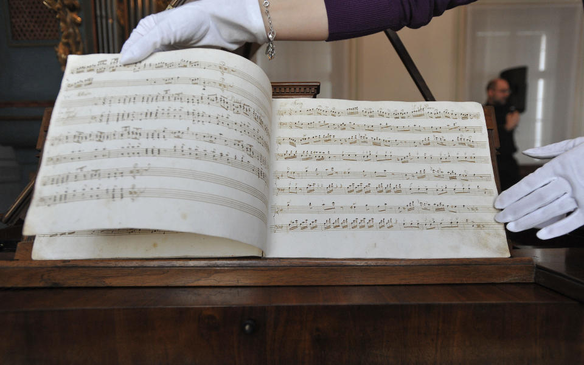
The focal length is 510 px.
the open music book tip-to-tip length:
61.9 cm.
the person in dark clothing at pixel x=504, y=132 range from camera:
372.1 cm.
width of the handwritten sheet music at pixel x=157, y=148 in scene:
29.6 cm.
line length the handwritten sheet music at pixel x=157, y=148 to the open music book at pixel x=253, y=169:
13.1 cm.
